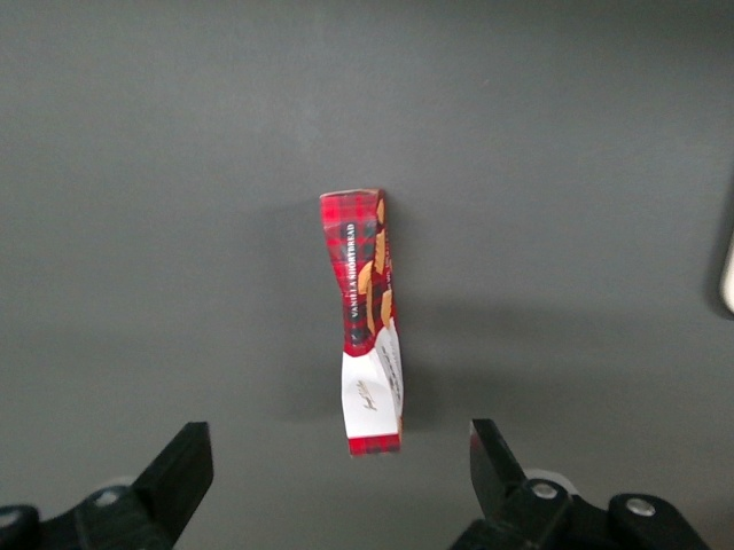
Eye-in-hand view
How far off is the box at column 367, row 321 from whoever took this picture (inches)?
From the lens, the box at column 367, row 321 is about 13.6 inches away.
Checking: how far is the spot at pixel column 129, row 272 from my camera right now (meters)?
Relative to the camera, the spot at pixel column 129, row 272 sits at a depth of 0.438 meters.
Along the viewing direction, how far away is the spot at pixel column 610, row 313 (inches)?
Relative to the camera, the spot at pixel column 610, row 313 sits at a depth of 16.6 inches.
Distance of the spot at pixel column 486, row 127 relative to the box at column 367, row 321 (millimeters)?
The spot at pixel column 486, row 127 lies at a distance from the box at column 367, row 321 of about 205 millimeters.
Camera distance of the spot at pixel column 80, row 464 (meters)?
The depth of the spot at pixel column 80, row 464 is 0.484 meters.
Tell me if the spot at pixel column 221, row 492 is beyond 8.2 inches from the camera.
Yes.
